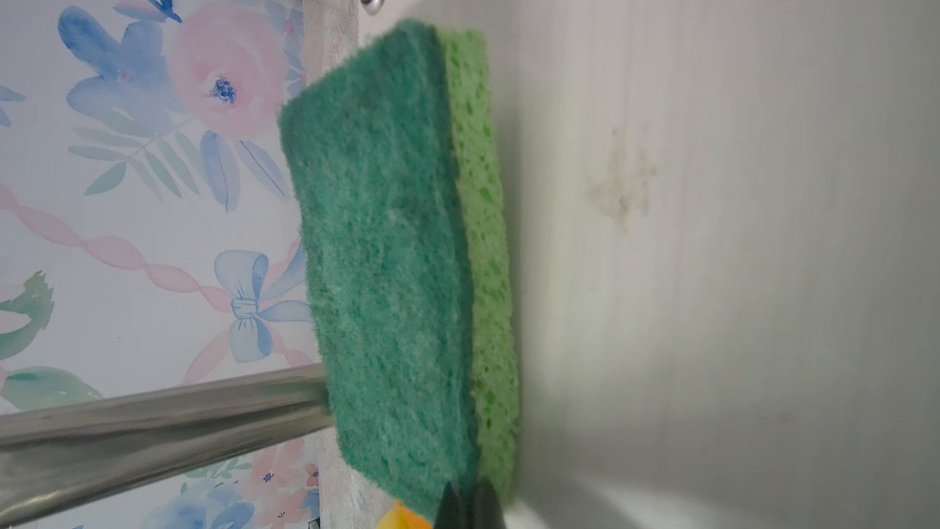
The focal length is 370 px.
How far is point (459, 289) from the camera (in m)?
0.077
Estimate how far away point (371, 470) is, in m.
0.122
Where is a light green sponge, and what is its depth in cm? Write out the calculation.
Pixel: (389, 150)
Opposite edges: (377, 39), (430, 517)
Size in the image = sqrt((430 - 377)**2 + (517 - 39)**2) = 481 px
Physical size ~ 10.9 cm
Distance from the camera = focal length * physical size / size in the image = 370 * 10.9 / 481 = 8.4 cm
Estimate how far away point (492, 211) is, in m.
0.080
